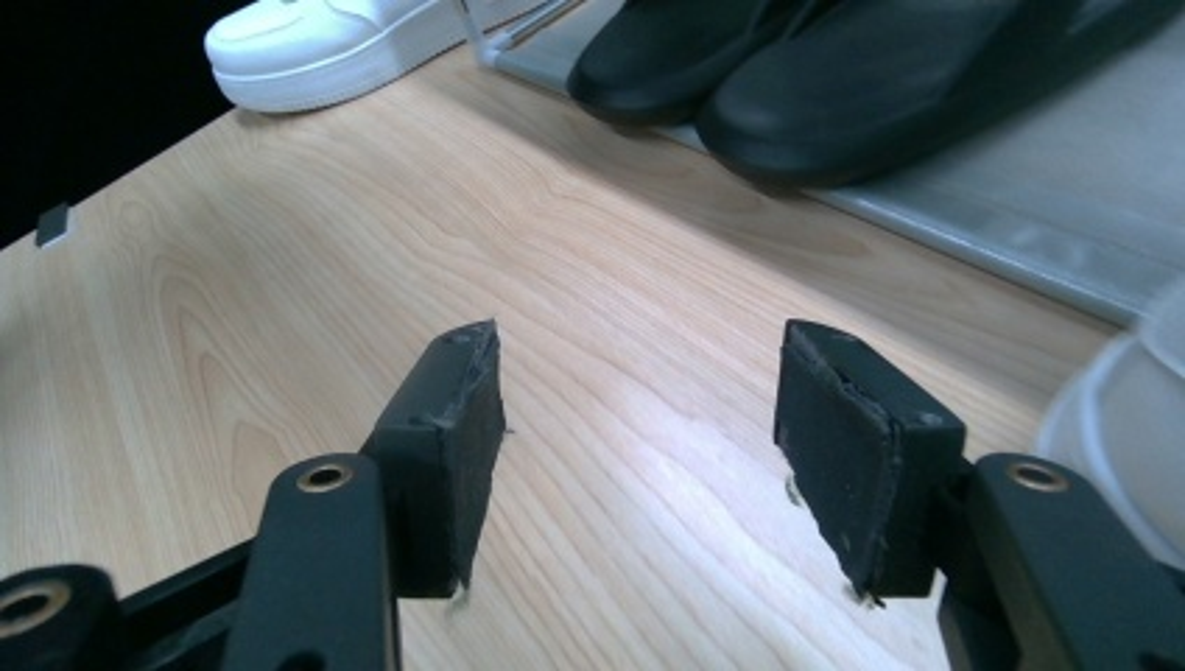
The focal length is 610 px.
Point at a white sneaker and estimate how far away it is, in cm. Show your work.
Position in the image: (303, 54)
Edges: (208, 55), (431, 55)
Size in the image = 431 − 208 = 223 px
Physical size ≈ 15.1 cm
Distance = focal length × physical size / size in the image = 610 × 15.1 / 223 = 41.3 cm
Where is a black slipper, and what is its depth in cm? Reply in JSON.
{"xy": [904, 74], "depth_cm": 23.1}
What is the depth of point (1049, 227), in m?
0.210
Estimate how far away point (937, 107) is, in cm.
22.2
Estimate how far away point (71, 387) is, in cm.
30.8
